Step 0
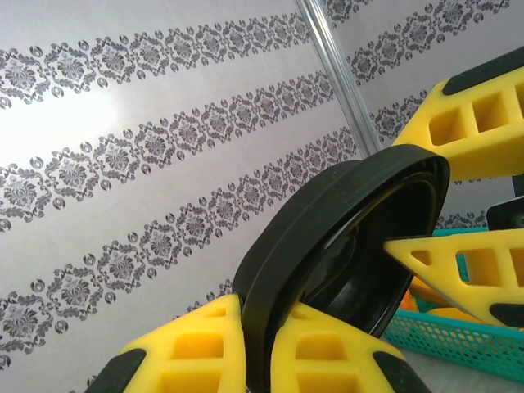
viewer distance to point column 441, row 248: 101 millimeters
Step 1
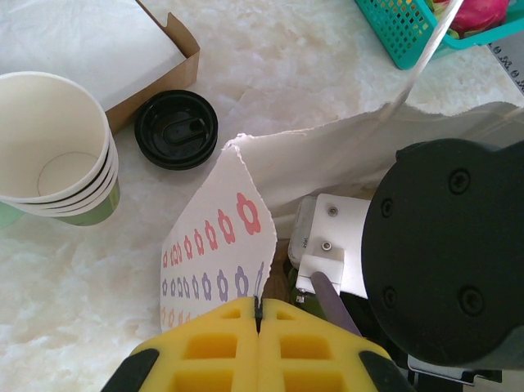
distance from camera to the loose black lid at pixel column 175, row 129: 368 millimeters
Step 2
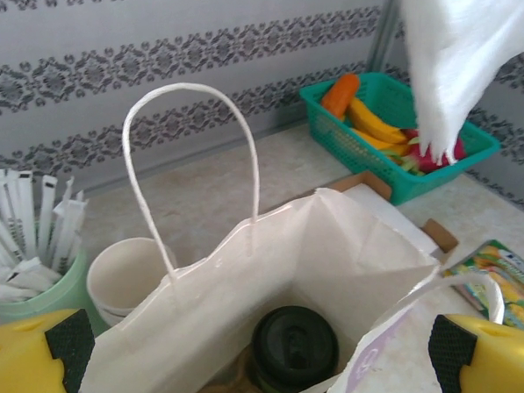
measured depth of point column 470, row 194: 717 millimeters
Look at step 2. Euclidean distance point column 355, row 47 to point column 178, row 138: 506 millimeters
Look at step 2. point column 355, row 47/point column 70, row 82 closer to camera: point column 70, row 82
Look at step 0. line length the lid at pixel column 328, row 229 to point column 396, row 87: 691 millimeters
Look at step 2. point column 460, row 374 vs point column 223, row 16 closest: point column 460, row 374
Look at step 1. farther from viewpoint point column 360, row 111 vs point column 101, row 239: point column 360, row 111
